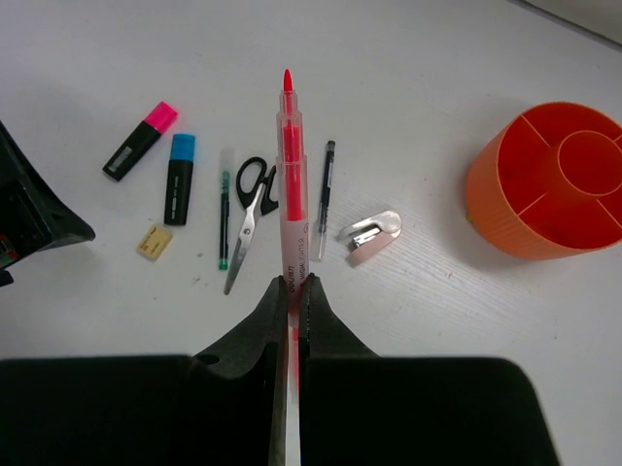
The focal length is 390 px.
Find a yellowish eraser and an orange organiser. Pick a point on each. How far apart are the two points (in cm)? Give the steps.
Yellowish eraser: at (158, 237), depth ~ 41.1 cm
Orange organiser: at (545, 182), depth ~ 34.8 cm
Gap in the image plane ~ 38.1 cm
Depth gap = 41.1 - 34.8 = 6.3 cm
Distance = sqrt(gap in the image plane**2 + depth gap**2) = sqrt(38.1**2 + 6.3**2) = 38.6 cm
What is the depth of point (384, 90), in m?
0.473
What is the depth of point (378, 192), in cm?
44.4
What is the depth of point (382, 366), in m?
0.033
